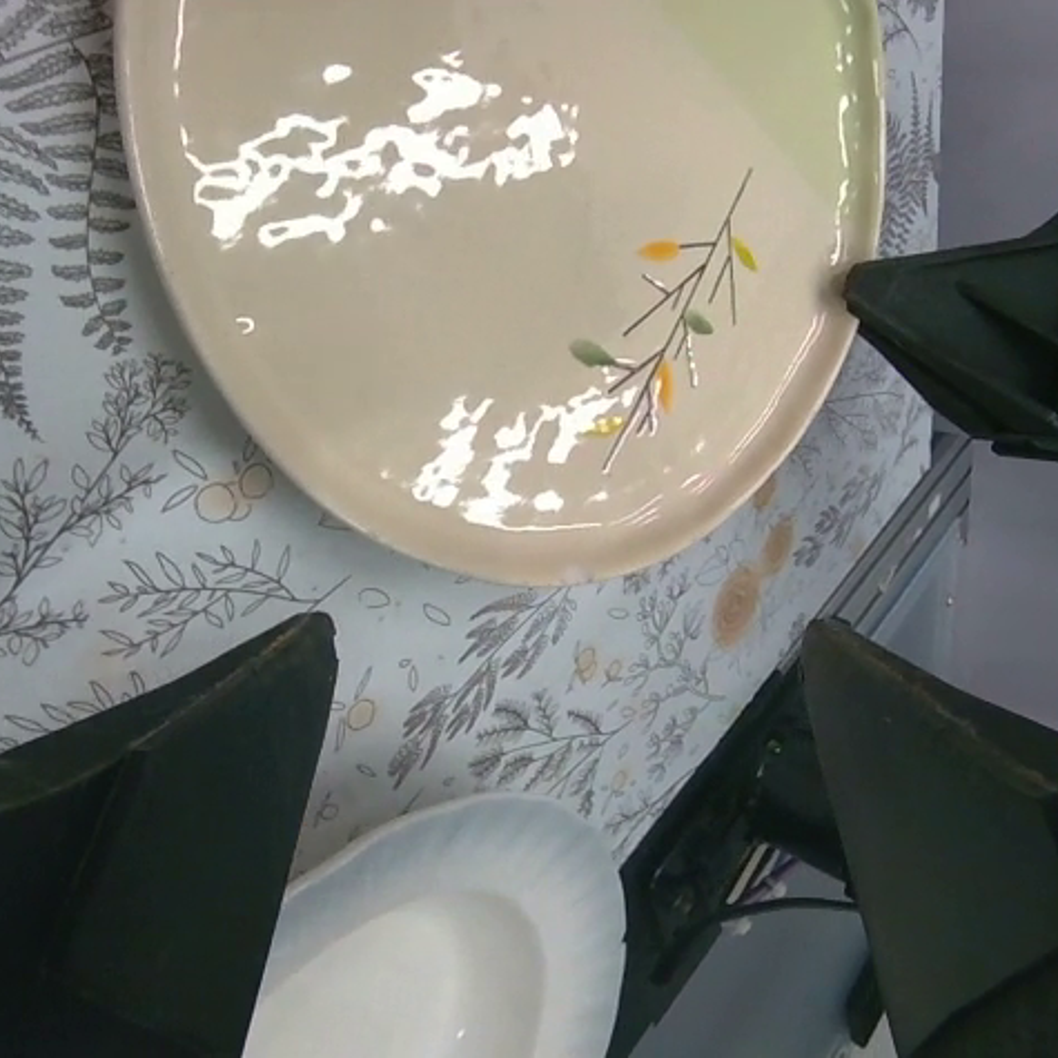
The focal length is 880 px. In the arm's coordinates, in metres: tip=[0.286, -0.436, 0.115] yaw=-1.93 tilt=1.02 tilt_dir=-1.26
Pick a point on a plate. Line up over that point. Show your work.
Plate: at (506, 250)
Where the gripper would land: (262, 533)
Gap right in the picture ≈ 0.061 m
Gap up in the picture ≈ 0.062 m
Picture right, in the arm's axes = (cos(yaw), sin(yaw)) = (cos(-1.93), sin(-1.93)) = (-0.352, -0.936)
Picture up, in the arm's axes = (-sin(yaw), cos(yaw)) = (0.936, -0.352)
Move = gap right × picture right + gap up × picture up = 0.061 × (-0.352, -0.936) + 0.062 × (0.936, -0.352) = (0.037, -0.079) m
Goal = tip + move = (0.286, -0.436) + (0.037, -0.079) = (0.323, -0.515) m
Distance to move = √(0.037² + (-0.079)²) = 0.087 m
Lined up already (within 0.02 m)? 0.087 ≥ 0.02, so no
